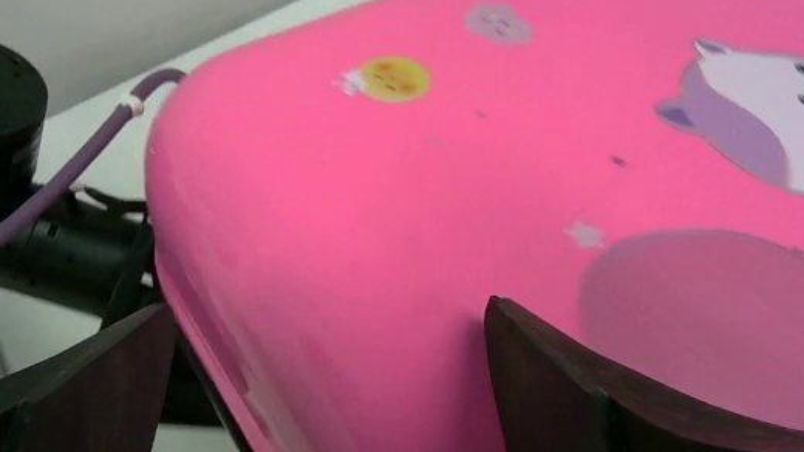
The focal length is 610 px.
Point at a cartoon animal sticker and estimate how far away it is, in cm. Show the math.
Pixel: (388, 78)
Edge pixels: (344, 79), (429, 79)
Span in pixels = 429 - 344 = 85 px
Real span ≈ 2.9 cm
Distance = focal length × real span / span in pixels = 610 × 2.9 / 85 = 20.8 cm
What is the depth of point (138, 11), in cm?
67.2
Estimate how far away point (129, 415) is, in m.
0.119
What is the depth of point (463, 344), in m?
0.149
